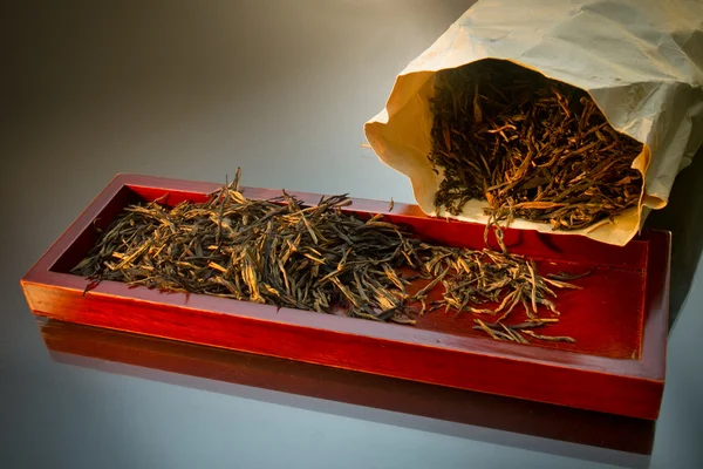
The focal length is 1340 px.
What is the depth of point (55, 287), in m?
0.436
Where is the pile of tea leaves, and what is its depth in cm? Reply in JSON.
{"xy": [314, 263], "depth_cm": 43.7}
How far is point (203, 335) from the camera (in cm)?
42.7
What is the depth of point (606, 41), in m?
0.427
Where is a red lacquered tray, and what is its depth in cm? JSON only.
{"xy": [401, 348], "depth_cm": 40.0}
